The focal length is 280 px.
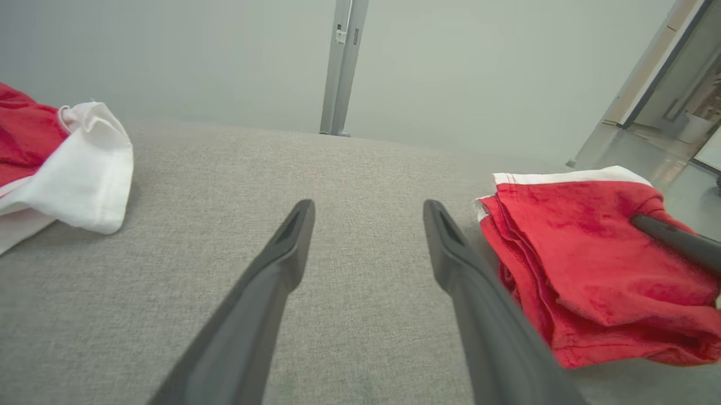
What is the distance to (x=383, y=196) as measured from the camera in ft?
1.011

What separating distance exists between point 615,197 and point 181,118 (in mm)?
813

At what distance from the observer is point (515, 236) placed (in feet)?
0.738

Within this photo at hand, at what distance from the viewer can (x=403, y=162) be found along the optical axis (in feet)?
1.318

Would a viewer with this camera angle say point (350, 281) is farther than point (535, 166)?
No

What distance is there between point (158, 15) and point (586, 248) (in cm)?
79.5

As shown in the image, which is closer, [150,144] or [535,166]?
[150,144]

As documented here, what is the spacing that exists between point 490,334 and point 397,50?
758 mm

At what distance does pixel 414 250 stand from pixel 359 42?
0.600 m

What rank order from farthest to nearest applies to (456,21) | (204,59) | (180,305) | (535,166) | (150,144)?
1. (456,21)
2. (204,59)
3. (535,166)
4. (150,144)
5. (180,305)

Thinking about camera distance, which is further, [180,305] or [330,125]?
[330,125]

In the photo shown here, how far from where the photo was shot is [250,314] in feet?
0.205

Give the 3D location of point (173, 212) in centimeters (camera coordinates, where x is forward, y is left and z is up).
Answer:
(22.7, 15.7, -1.6)

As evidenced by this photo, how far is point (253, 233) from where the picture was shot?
0.227 meters

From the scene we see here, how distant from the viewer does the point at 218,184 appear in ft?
0.885

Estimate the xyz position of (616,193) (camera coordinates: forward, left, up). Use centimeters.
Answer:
(22.4, -21.8, 0.1)

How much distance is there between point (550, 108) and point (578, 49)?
0.186 m

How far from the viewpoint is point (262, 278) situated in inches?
2.78

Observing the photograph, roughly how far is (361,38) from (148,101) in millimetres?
527

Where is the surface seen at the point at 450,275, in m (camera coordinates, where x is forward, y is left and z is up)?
(0.080, -0.027, -0.024)

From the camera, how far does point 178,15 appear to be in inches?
21.58

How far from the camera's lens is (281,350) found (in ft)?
0.537

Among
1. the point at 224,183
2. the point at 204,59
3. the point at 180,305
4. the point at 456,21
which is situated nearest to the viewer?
the point at 180,305
